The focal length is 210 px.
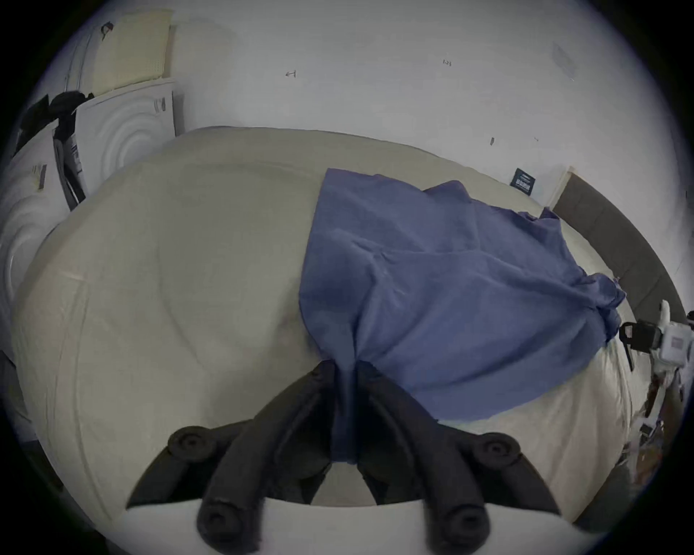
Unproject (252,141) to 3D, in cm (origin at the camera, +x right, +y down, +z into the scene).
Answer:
(-26.2, -38.0, 44.8)

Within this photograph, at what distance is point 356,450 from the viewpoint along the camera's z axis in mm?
78

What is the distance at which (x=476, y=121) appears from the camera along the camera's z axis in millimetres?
653

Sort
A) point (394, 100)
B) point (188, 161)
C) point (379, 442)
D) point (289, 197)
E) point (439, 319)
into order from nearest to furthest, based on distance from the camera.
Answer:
point (379, 442), point (439, 319), point (289, 197), point (188, 161), point (394, 100)

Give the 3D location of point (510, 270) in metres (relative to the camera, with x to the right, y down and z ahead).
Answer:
(0.185, -0.009, 0.186)

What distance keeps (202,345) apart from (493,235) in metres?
0.329

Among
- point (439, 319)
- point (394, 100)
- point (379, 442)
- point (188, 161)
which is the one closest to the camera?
point (379, 442)

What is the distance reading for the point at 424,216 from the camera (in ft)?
0.751

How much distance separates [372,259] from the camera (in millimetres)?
170

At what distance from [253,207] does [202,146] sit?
0.458 m

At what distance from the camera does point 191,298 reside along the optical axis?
12.4 centimetres

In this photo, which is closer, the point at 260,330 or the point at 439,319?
the point at 260,330

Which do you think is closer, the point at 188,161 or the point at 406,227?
the point at 406,227

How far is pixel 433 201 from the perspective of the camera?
0.839 ft

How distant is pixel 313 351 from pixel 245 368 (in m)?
0.042

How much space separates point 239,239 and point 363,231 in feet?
0.388

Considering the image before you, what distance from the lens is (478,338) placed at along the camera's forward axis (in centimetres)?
14.4

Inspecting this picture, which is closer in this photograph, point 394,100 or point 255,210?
point 255,210

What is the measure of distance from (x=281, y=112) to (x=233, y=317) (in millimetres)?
1005

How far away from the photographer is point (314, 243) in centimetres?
17.6

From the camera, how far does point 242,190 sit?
9.08 inches

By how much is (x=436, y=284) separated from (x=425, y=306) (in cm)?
2.7

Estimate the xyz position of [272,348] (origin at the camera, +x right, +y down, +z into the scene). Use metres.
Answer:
(-0.046, 0.042, 0.115)
